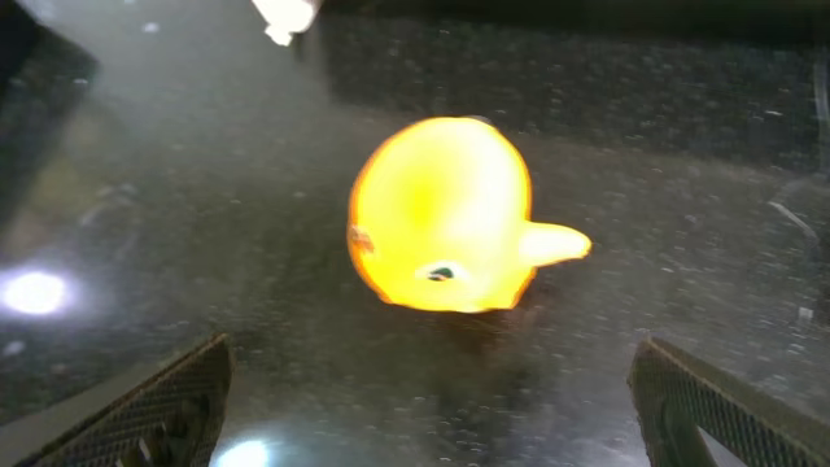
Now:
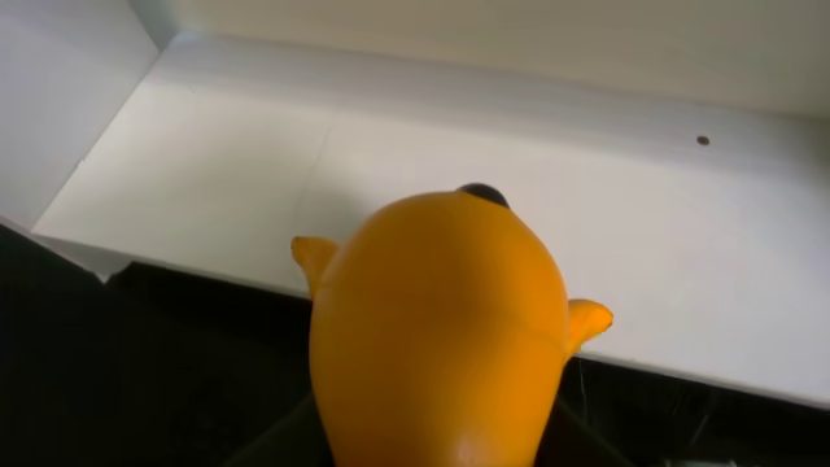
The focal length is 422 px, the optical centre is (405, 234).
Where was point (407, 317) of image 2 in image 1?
moved
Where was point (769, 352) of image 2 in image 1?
out of view
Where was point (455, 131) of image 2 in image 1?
out of view
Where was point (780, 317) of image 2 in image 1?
out of view
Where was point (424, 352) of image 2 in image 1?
moved
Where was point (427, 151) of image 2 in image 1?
out of view
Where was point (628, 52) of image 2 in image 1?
out of view
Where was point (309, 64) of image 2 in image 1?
out of view
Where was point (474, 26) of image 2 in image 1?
out of view
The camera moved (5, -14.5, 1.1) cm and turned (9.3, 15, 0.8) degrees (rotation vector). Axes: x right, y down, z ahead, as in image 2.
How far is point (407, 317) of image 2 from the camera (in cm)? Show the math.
Match in image 1: it moved, so can't triangulate
Depth by eye ≈ 6.6 cm
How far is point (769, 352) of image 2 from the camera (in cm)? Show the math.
Match in image 1: out of view, so can't triangulate
Depth by eye ≈ 21.2 cm
